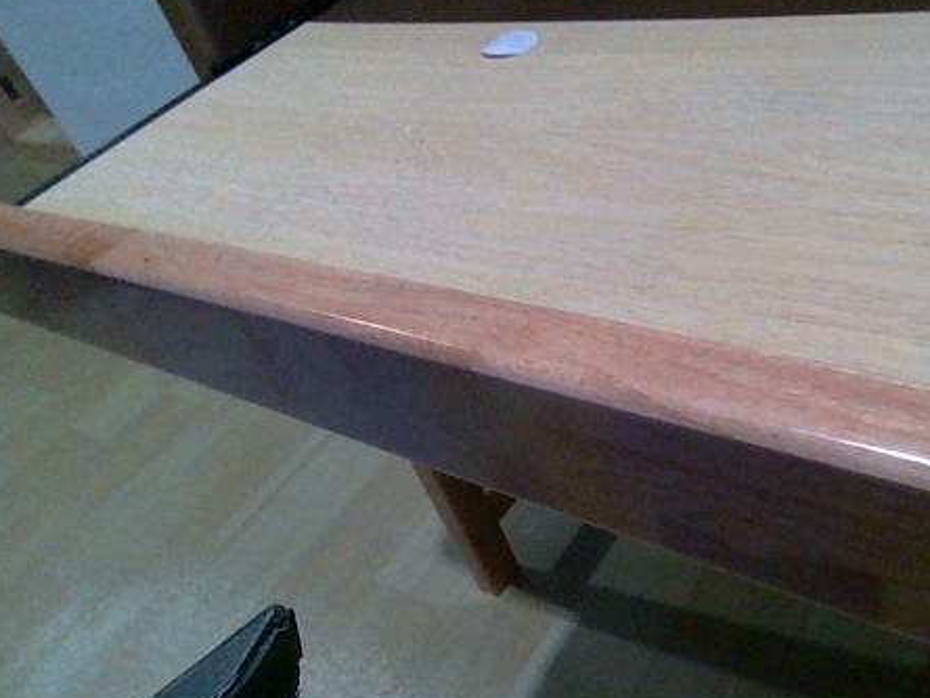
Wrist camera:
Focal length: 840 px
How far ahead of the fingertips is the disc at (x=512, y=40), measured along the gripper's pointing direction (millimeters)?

309 millimetres

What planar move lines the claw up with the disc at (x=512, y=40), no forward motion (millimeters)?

31 millimetres left, 45 millimetres up

